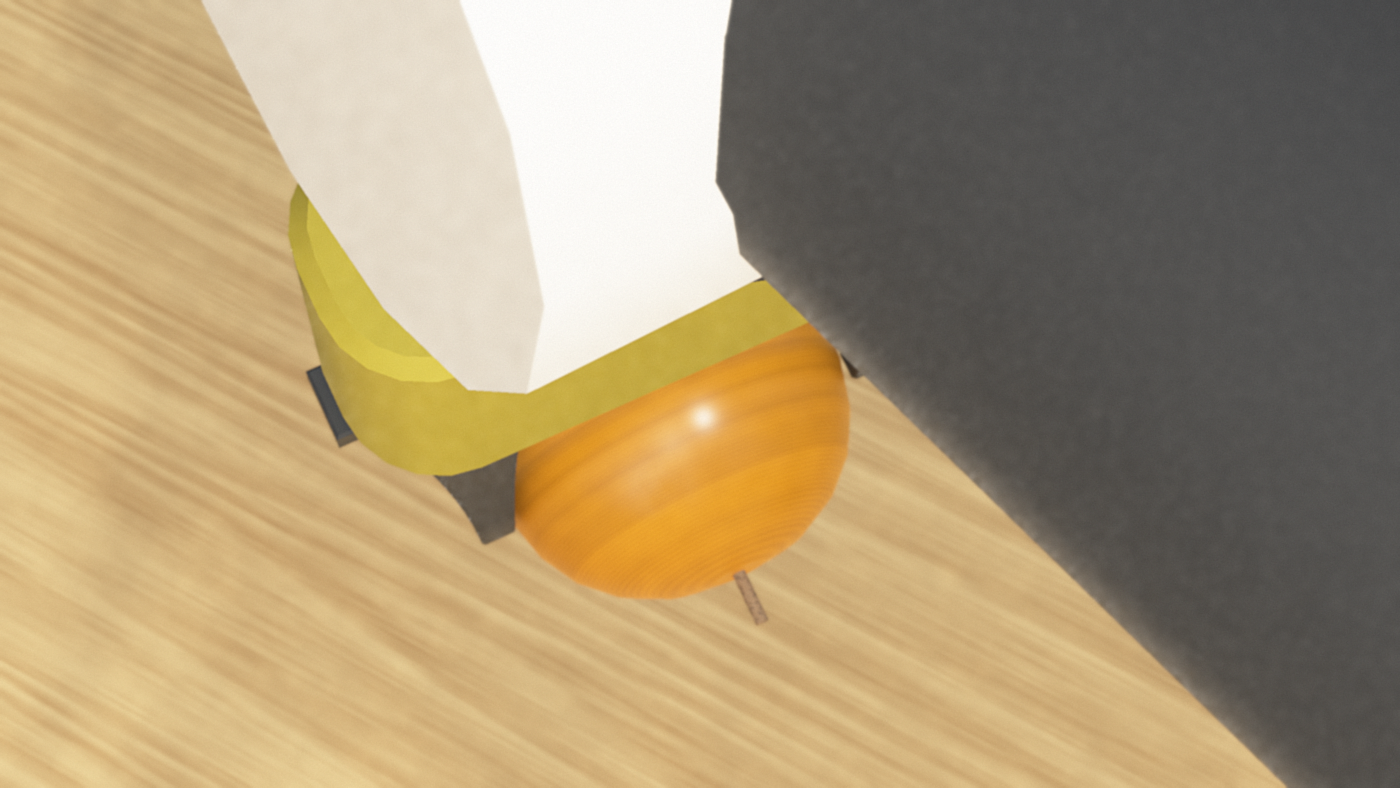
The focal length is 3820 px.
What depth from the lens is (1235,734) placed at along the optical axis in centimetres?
34.6

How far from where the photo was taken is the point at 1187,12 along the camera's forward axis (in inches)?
13.03

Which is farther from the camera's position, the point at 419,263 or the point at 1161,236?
the point at 419,263

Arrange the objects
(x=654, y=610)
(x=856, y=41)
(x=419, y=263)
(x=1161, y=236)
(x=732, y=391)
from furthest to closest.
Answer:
1. (x=654, y=610)
2. (x=732, y=391)
3. (x=419, y=263)
4. (x=856, y=41)
5. (x=1161, y=236)

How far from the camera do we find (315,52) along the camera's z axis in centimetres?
40.5

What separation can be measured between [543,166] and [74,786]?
509 millimetres

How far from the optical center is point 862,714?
85.0 centimetres

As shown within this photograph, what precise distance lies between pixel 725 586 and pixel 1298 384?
556mm

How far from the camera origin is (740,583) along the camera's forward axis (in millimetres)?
696

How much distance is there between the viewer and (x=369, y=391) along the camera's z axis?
1.724 ft

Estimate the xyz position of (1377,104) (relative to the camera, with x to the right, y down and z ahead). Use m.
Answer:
(0.057, -0.024, 0.320)

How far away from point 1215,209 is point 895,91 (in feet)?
0.12

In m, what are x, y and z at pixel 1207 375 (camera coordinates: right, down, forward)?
(0.043, -0.002, 0.323)

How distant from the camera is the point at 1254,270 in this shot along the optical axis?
320 millimetres

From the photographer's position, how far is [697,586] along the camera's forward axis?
69.6cm

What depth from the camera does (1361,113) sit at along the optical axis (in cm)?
32.0

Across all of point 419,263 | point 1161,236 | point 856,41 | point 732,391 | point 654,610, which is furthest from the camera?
point 654,610

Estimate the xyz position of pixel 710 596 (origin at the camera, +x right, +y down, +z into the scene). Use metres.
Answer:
(0.002, 0.046, 0.867)

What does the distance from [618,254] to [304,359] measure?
540 millimetres

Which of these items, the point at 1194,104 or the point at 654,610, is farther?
the point at 654,610

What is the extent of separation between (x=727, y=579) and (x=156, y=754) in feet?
0.65

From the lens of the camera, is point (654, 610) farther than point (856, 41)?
Yes
